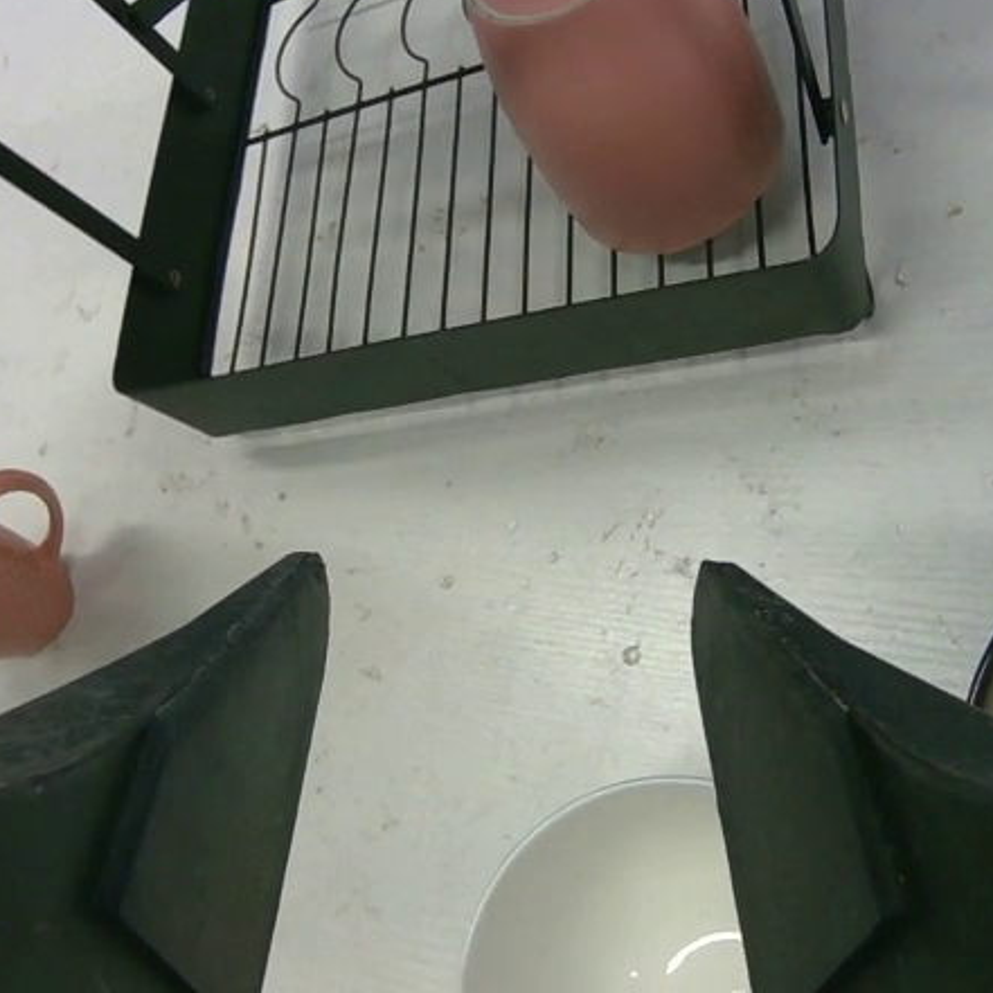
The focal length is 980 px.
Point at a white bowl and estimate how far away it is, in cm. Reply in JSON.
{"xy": [609, 915], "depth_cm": 26.8}
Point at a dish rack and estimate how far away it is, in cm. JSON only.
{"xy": [390, 278], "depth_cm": 43.2}
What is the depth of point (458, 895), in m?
0.323
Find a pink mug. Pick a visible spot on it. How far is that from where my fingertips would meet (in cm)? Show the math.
Where the fingertips would meet: at (507, 571), depth ≈ 14.9 cm
Pink mug: at (622, 59), depth ≈ 27.0 cm
Forward = object depth - fingertip depth = 27.0 - 14.9 = 12.1 cm
Right of the fingertips ≈ 2.9 cm
Down from the fingertips ≈ -12.7 cm
Distance = sqrt(forward^2 + right^2 + down^2) = sqrt(12.1^2 + 2.9^2 + (-12.7)^2) = 17.8 cm
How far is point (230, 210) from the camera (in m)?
0.454
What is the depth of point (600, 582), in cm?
33.9
